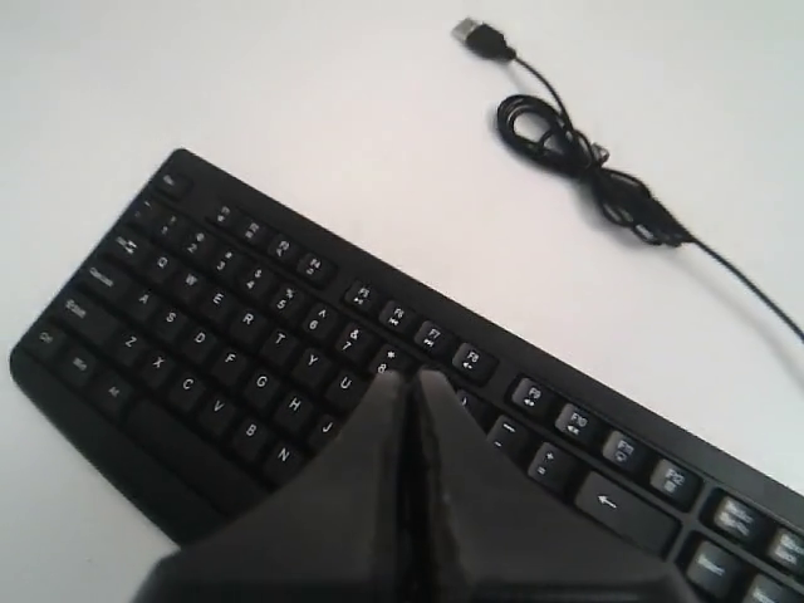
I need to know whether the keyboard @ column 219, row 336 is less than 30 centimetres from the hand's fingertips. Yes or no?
yes
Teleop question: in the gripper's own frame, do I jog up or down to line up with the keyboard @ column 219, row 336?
down
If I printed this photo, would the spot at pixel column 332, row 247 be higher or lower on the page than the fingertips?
higher
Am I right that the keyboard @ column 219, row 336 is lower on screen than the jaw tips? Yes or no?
no
